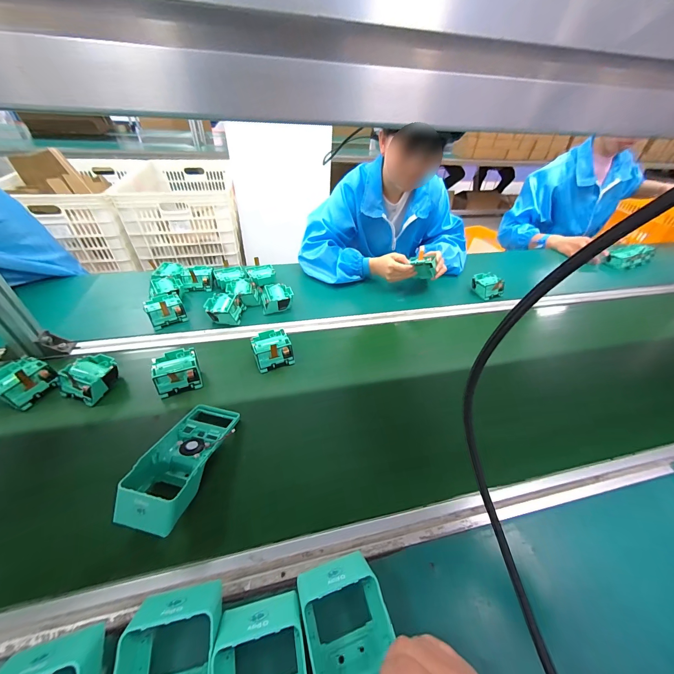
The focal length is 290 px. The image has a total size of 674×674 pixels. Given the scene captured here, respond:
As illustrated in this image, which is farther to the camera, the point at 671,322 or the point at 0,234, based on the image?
the point at 671,322

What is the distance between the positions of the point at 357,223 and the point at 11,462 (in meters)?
0.938

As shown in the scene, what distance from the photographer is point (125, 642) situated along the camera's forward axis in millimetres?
267

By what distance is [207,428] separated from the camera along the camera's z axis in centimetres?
47.4

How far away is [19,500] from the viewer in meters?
0.562

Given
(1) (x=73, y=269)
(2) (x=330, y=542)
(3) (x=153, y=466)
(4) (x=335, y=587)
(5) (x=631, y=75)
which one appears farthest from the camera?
(1) (x=73, y=269)

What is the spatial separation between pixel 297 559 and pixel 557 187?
1452 millimetres

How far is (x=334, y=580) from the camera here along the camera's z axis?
0.304 m

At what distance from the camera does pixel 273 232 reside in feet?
5.067

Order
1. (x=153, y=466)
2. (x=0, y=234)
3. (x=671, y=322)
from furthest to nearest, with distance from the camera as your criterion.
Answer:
1. (x=671, y=322)
2. (x=0, y=234)
3. (x=153, y=466)

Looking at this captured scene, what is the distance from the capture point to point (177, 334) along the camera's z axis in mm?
671

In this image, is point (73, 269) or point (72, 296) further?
point (73, 269)

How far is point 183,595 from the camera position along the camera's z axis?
11.75 inches

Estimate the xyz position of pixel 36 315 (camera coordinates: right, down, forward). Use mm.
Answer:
(-702, -51, 682)

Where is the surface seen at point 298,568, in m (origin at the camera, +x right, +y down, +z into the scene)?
(-0.047, 0.283, 0.356)

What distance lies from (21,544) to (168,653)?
20.84 inches

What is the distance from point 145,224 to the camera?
4.104 ft

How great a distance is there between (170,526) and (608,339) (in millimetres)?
1676

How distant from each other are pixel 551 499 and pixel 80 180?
6.741ft

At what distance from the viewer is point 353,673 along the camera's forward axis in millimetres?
280

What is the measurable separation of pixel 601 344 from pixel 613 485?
115.0 cm

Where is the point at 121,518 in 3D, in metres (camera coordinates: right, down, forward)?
(-0.269, 0.226, 0.363)
